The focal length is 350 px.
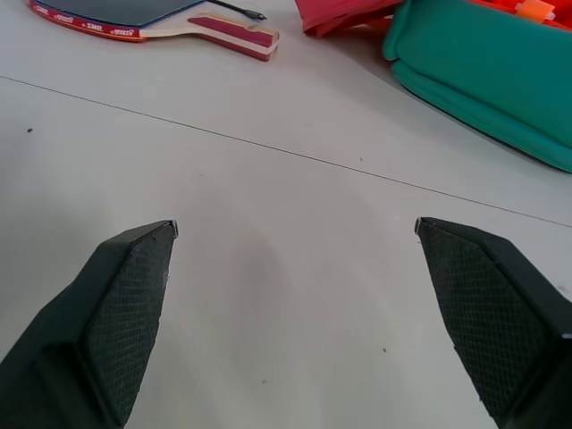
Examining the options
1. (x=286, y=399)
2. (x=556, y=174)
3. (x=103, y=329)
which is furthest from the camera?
(x=556, y=174)

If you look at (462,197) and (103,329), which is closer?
(103,329)

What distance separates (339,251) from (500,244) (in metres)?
0.102

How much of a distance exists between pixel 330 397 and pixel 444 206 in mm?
147

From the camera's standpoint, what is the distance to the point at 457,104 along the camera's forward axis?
1.053ft

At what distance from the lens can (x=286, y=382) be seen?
123mm

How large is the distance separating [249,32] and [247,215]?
199 mm

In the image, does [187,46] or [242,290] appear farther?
[187,46]

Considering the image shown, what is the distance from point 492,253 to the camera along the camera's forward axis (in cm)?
7.1

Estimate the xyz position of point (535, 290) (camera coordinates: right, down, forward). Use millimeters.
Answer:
(45, 14, 62)

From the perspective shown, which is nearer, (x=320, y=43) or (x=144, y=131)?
(x=144, y=131)

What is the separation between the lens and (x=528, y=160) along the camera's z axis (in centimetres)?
28.9

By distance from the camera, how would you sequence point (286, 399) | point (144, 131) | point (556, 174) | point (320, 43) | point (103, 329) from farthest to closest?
point (320, 43) > point (556, 174) > point (144, 131) > point (286, 399) > point (103, 329)

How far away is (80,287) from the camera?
6.3cm

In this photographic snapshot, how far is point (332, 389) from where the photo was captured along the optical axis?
125 mm

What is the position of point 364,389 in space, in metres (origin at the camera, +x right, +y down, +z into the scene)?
(0.030, 0.063, 0.126)

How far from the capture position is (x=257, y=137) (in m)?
0.235

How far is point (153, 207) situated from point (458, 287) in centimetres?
13.4

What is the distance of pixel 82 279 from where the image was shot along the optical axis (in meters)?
0.065

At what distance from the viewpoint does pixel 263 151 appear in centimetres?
22.5

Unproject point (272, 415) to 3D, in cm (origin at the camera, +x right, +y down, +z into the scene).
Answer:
(-0.3, 6.6, 11.4)

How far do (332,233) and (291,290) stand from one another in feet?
0.142
